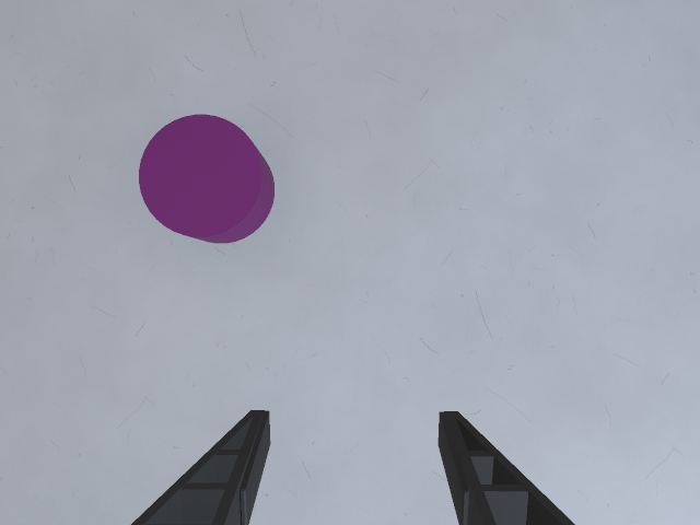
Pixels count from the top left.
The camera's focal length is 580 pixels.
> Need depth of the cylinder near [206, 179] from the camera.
It's 25.9 cm away.
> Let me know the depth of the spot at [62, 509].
29.6 cm or so.
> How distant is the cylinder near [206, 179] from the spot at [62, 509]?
Looks like 18.5 cm.
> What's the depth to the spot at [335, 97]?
30.2 cm from the camera.
